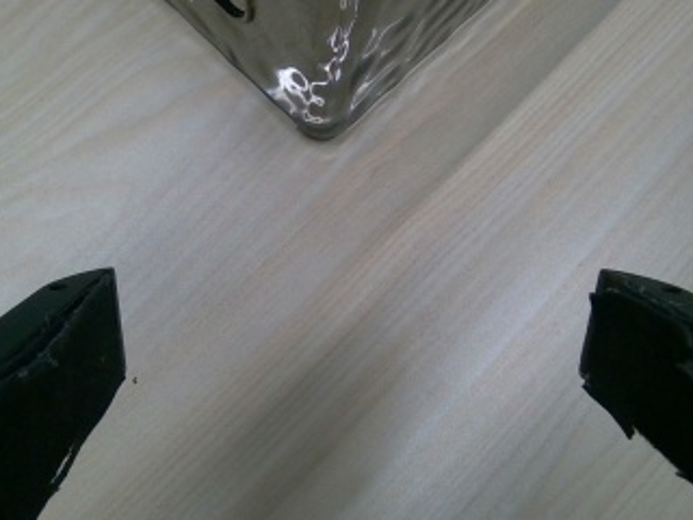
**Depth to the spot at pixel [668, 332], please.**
7.1 cm

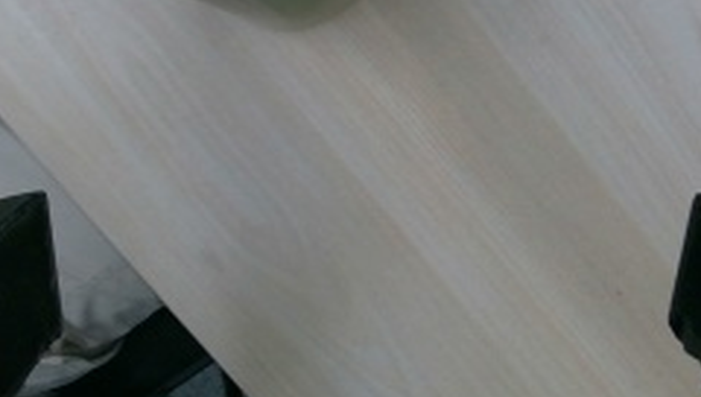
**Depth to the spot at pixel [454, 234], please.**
28.8 cm

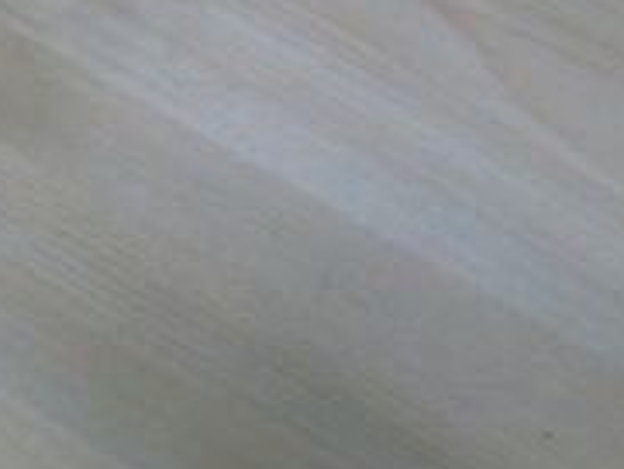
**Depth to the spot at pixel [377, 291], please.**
18.8 cm

